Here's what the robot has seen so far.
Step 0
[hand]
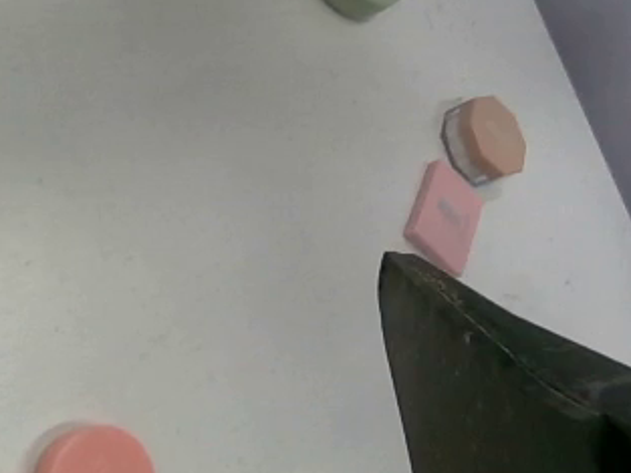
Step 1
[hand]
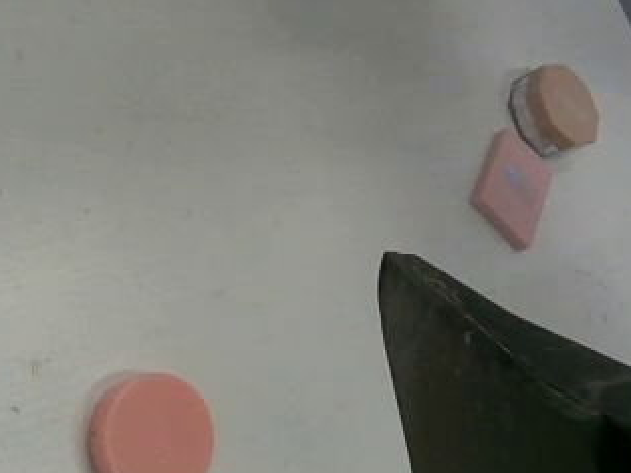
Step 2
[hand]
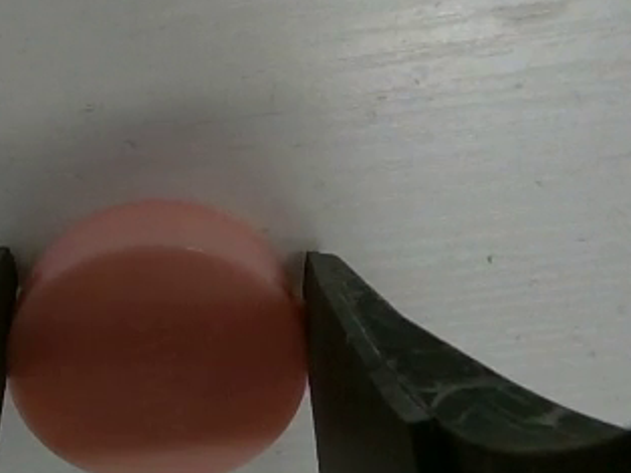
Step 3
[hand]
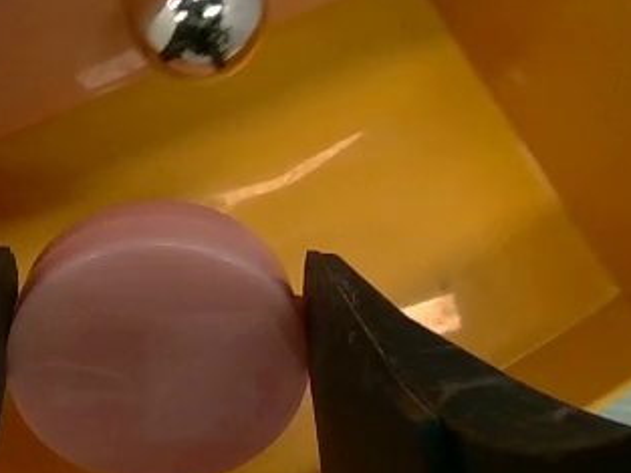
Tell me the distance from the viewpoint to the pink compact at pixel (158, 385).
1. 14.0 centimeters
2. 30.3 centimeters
1

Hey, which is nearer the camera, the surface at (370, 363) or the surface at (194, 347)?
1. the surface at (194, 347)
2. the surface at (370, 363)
2

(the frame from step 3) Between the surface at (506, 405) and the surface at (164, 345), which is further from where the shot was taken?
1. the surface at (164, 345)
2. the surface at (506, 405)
1

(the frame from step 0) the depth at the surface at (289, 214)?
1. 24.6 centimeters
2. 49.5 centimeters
2

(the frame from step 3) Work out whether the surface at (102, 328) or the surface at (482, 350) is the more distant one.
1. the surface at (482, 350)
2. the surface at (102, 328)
1

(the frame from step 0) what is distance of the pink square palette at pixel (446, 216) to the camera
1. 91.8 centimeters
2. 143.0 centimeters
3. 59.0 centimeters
3

